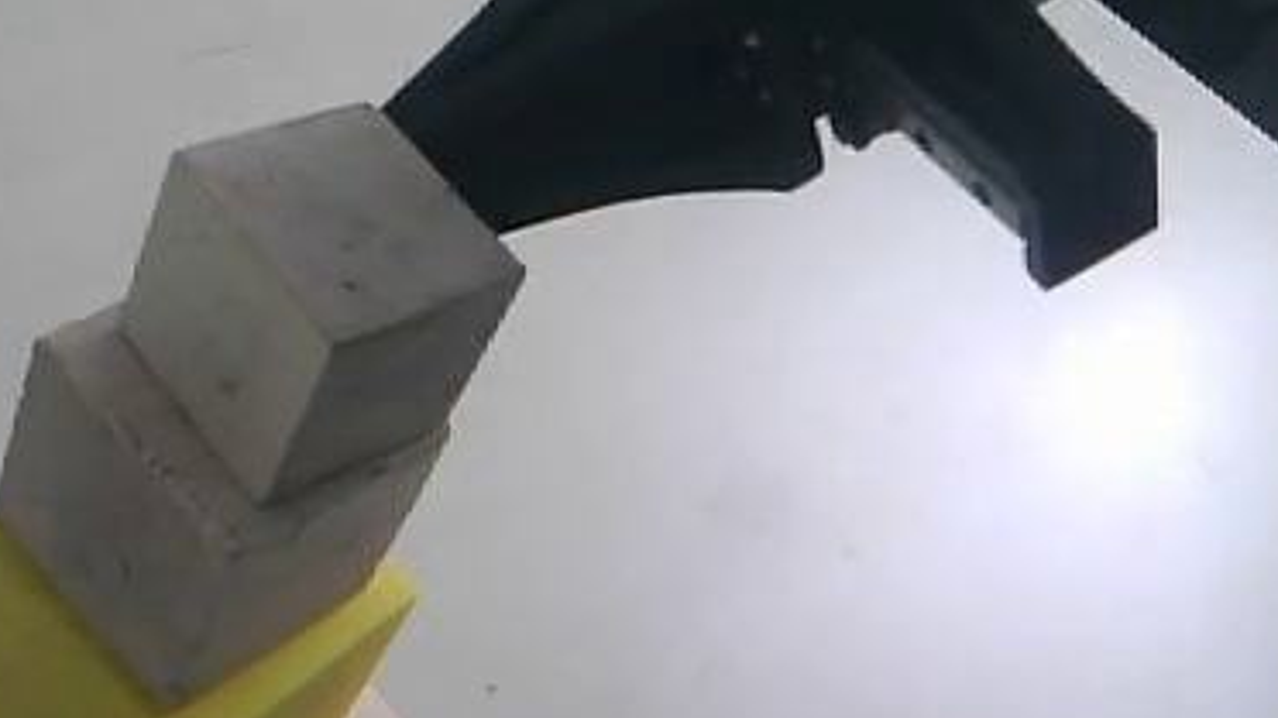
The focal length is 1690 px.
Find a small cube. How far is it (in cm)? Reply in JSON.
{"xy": [317, 300], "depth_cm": 23.4}
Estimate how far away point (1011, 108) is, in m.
0.233
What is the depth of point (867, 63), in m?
0.253
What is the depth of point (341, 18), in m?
0.647
